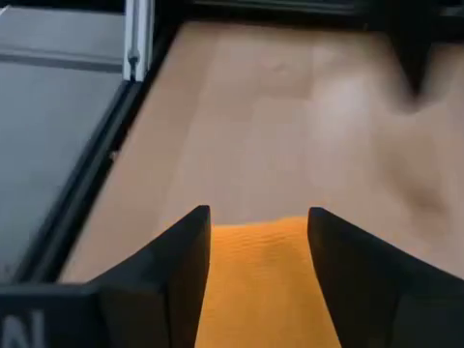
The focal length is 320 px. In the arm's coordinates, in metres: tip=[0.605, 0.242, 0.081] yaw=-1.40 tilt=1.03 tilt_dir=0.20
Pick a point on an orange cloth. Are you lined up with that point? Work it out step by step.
Orange cloth: at (265, 312)
Going straight down, the gripper lands at: (257, 288)
Gap right in the picture ~ 0.003 m
Gap up in the picture ~ -0.011 m
Picture right, in the arm's axes = (cos(yaw), sin(yaw)) = (cos(-1.40), sin(-1.40)) = (0.170, -0.985)
Picture up, in the arm's axes = (-sin(yaw), cos(yaw)) = (0.985, 0.170)
Move = gap right * picture right + gap up * picture up = 0.003 * (0.170, -0.985) + (-0.011) * (0.985, 0.170) = (-0.010, -0.005) m
New position = tip + move = (0.605, 0.242) + (-0.010, -0.005) = (0.595, 0.237) m
Length of the move = sqrt((-0.010)**2 + (-0.005)**2) = 0.011 m
Lined up (within 0.02 m)? 0.011 < 0.02, so yes
